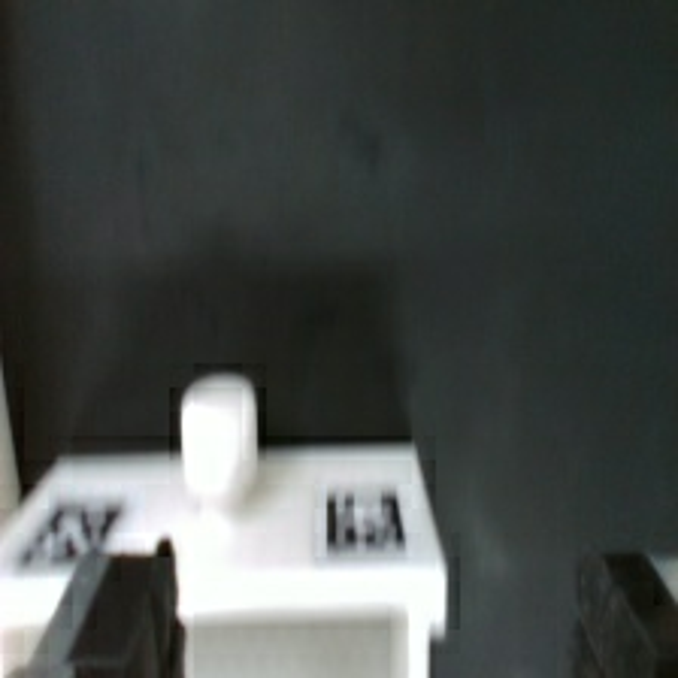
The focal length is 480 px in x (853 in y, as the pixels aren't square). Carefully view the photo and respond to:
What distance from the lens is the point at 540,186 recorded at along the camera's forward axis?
14.5cm

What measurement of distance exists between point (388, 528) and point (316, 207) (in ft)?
0.19

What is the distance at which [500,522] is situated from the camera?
0.16 metres

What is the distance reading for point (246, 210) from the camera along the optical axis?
5.68 inches

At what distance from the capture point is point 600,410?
0.510 ft

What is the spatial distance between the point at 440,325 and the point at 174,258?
8.3 cm

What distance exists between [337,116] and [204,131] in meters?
0.04

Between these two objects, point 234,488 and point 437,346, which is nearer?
point 234,488

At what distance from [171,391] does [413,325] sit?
0.08 m

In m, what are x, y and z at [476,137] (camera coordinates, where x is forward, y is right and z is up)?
(0.143, 0.040, 0.033)

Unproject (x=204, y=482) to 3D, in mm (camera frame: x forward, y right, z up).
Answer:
(125, -36, -22)

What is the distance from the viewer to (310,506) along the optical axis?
13.5 cm

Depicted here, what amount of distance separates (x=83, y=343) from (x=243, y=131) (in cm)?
6.2

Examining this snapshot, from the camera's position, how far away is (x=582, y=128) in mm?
143

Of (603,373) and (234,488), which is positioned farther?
(603,373)

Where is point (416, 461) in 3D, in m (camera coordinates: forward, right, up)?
(0.150, 0.023, -0.023)

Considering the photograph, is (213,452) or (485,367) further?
(485,367)

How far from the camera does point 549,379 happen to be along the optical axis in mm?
154

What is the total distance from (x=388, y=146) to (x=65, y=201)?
0.10 meters

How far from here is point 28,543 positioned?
0.13m

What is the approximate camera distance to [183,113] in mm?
140
